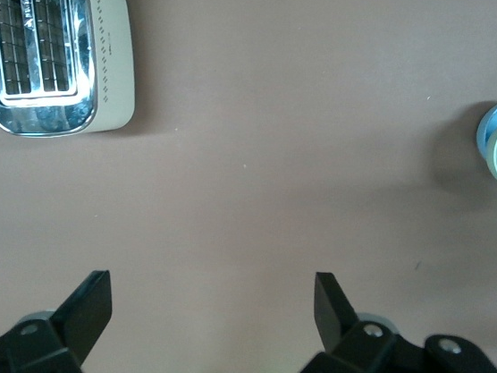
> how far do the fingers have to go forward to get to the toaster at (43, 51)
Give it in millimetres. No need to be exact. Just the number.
314
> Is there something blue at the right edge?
Yes, partly in view.
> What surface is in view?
It is a plain, smooth, greyish-beige surface.
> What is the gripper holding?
Nothing, it's empty.
